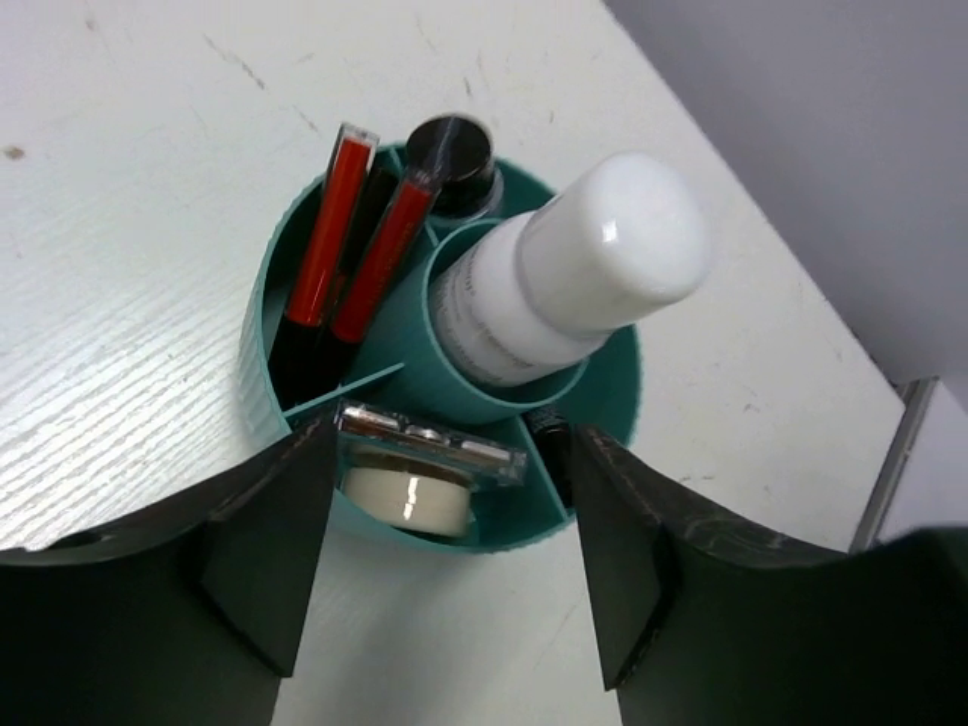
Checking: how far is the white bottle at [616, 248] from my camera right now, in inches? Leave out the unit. 5
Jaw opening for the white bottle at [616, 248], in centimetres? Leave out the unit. 4
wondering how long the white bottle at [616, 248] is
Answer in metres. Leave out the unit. 0.08
